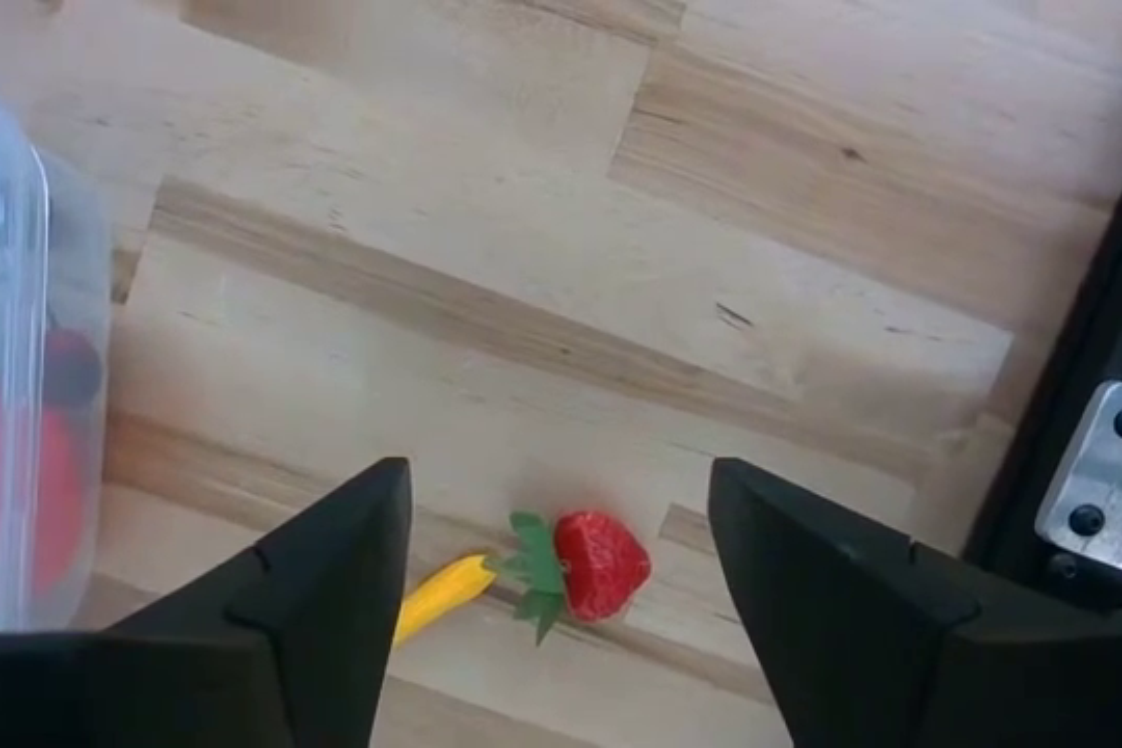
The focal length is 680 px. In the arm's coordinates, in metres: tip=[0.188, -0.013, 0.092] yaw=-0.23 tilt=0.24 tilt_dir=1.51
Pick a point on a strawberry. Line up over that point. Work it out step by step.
Strawberry: pixel (595, 562)
Going straight down, the gripper lands at: (564, 392)
Gap right in the image ≈ 0.009 m
Gap up in the image ≈ -0.045 m
Image right, in the arm's axes = (cos(yaw), sin(yaw)) = (cos(-0.23), sin(-0.23)) = (0.974, -0.228)
Image up, in the arm's axes = (-sin(yaw), cos(yaw)) = (0.228, 0.974)
Move = gap right × image right + gap up × image up = 0.009 × (0.974, -0.228) + (-0.045) × (0.228, 0.974) = (-0.001, -0.046) m
Target = tip + move = (0.188, -0.013) + (-0.001, -0.046) = (0.187, -0.059) m
Distance to move = √((-0.001)² + (-0.046)²) = 0.046 m
Lined up already (within 0.02 m)? 0.046 ≥ 0.02, so no
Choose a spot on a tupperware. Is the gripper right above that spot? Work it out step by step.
Tupperware: pixel (11, 331)
Going straight down, the gripper lands at: (564, 392)
Gap right in the image ≈ -0.120 m
Gap up in the image ≈ 0.023 m
Image right, in the arm's axes = (cos(yaw), sin(yaw)) = (cos(-0.23), sin(-0.23)) = (0.974, -0.228)
Image up, in the arm's axes = (-sin(yaw), cos(yaw)) = (0.228, 0.974)
Move = gap right × image right + gap up × image up = -0.120 × (0.974, -0.228) + 0.023 × (0.228, 0.974) = (-0.112, 0.050) m
Target = tip + move = (0.188, -0.013) + (-0.112, 0.050) = (0.076, 0.037) m
Distance to move = √((-0.112)² + 0.050²) = 0.123 m
Lined up (within 0.02 m)? 0.123 ≥ 0.02, so no
